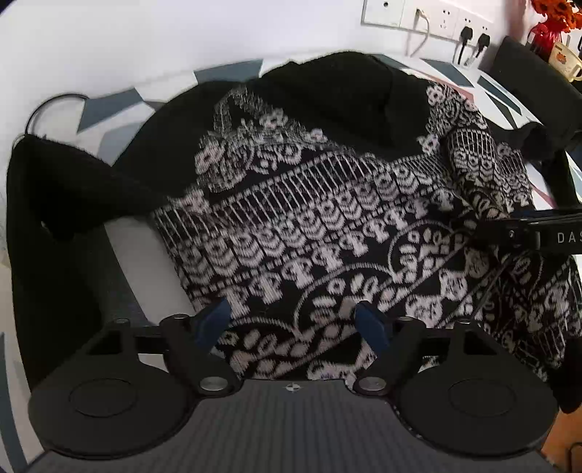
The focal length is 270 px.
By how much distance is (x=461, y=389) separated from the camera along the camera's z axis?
50 millimetres

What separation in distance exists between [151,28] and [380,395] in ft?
1.53

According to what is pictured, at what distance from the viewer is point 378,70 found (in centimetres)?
23.1

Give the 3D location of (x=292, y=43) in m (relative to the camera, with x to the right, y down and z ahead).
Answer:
(-0.002, -0.337, 0.374)

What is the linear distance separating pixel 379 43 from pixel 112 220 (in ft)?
1.78

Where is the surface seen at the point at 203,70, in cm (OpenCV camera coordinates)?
(-14.6, -27.7, 35.9)

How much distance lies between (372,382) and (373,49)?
0.57 meters

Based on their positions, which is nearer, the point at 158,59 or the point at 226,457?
the point at 226,457

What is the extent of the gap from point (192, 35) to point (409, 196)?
15.10 inches

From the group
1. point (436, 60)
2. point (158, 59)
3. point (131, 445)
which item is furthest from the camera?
point (436, 60)

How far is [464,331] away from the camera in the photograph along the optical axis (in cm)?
8.0

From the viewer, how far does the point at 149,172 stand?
0.21m

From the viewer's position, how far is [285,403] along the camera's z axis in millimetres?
54

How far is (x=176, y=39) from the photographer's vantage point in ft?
0.97

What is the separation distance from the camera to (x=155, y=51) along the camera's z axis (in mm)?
297

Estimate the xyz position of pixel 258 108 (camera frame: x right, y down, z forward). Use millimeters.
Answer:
(-36, -134, 250)

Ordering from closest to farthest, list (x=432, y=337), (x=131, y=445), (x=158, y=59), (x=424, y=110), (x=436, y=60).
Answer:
(x=131, y=445) < (x=432, y=337) < (x=424, y=110) < (x=158, y=59) < (x=436, y=60)

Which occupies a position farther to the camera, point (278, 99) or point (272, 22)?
point (272, 22)

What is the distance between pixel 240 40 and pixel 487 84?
0.58 m

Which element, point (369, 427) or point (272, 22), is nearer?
point (369, 427)

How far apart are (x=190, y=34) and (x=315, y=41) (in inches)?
8.52

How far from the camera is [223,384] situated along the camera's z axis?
2.38 inches

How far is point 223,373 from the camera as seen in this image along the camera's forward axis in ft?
0.21
